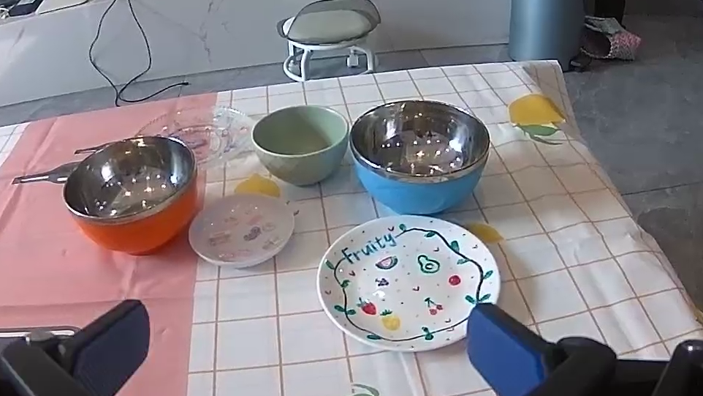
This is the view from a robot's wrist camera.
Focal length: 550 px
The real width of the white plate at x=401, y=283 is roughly 14cm.
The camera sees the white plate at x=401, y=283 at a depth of 42cm.
